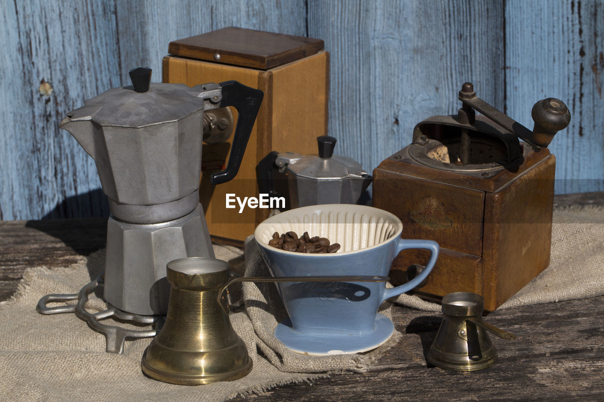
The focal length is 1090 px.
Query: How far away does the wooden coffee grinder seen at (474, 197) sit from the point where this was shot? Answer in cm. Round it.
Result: Approximately 94 centimeters
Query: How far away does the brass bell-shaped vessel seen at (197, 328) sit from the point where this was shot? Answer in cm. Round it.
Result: Approximately 88 centimeters
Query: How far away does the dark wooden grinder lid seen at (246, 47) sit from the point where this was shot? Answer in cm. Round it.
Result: Approximately 108 centimeters
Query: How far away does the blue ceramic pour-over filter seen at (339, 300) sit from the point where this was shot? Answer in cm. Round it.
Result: Approximately 91 centimeters
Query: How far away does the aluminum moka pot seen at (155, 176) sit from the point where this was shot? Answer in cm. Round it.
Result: Approximately 91 centimeters
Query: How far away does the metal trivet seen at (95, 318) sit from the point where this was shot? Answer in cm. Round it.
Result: Approximately 96 centimeters
